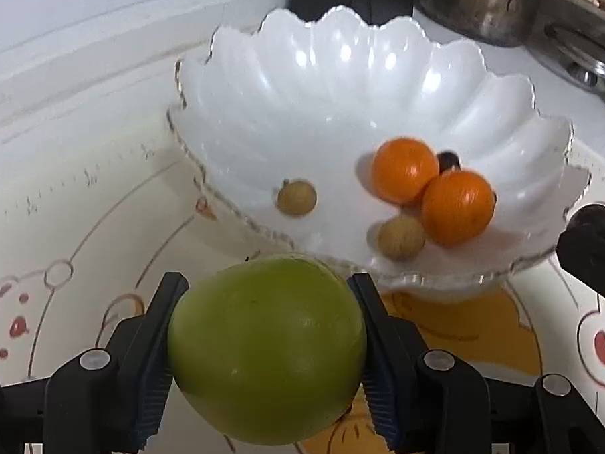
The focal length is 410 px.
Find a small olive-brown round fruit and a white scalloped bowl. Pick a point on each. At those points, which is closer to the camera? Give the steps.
Small olive-brown round fruit: pixel (402, 238), depth ≈ 22.0 cm
White scalloped bowl: pixel (291, 99), depth ≈ 33.6 cm
Depths: 22.0 < 33.6
Closer to the camera: small olive-brown round fruit
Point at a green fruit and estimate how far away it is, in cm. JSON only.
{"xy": [265, 341], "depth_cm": 7.7}
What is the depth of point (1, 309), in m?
0.20
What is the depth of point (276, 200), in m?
0.26
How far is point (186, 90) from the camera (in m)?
0.26
